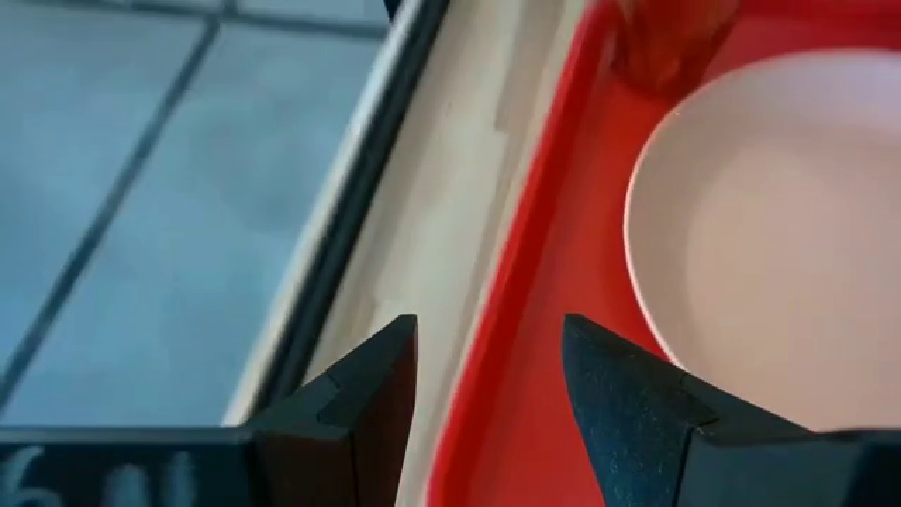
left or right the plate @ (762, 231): right
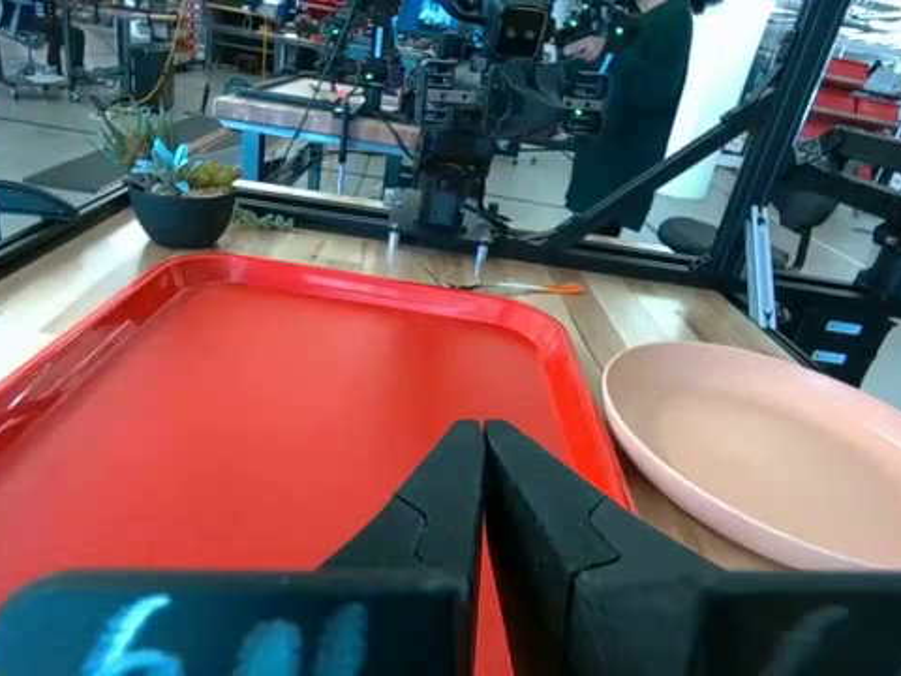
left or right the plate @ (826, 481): right
